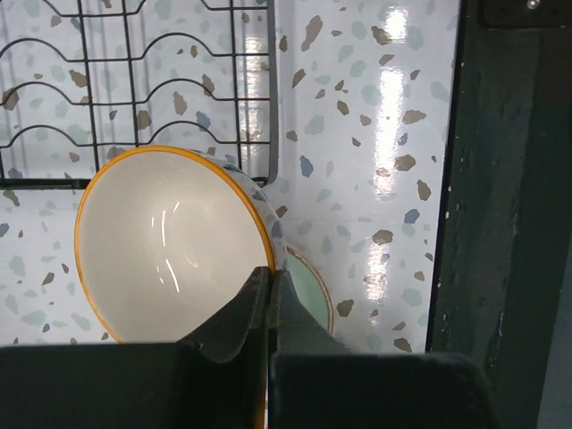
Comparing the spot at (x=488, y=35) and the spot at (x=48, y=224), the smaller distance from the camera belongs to the spot at (x=488, y=35).
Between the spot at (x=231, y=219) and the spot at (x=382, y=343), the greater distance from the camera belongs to the spot at (x=382, y=343).
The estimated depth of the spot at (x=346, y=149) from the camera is 315 millimeters.
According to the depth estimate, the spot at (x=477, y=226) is 315 millimeters from the camera.
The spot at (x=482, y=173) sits 308 millimeters from the camera.
